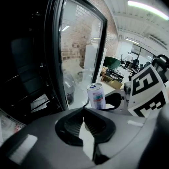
[INFO] pixel <112, 76> distance from lens: 117.9 centimeters
[INFO] viewer distance to pixel <54, 60>: 15.0 centimeters
[INFO] camera proximity pixel <98, 41> vs pixel <110, 46>: Pixel <98, 41>
[INFO] direct distance pixel <54, 60>–pixel <100, 52>: 35.1 centimeters
[INFO] pixel <116, 55>/pixel <104, 59> closer to camera: Pixel <104, 59>
[INFO] pixel <100, 52> depth: 35.2 centimeters
[INFO] pixel <110, 46> distance from pixel <98, 41>: 246.1 centimeters
